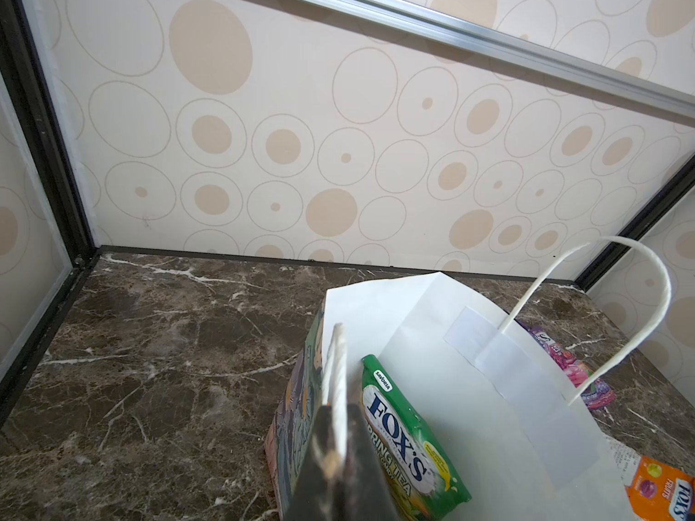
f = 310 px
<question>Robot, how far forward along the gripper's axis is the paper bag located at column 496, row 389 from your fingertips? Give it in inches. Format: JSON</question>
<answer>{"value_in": 5}</answer>
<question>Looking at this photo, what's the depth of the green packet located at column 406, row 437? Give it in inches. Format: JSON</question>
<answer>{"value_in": 11}</answer>
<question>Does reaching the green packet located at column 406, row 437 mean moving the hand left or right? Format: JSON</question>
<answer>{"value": "right"}</answer>
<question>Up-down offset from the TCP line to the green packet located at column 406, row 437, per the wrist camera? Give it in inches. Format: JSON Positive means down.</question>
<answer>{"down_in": 7}</answer>
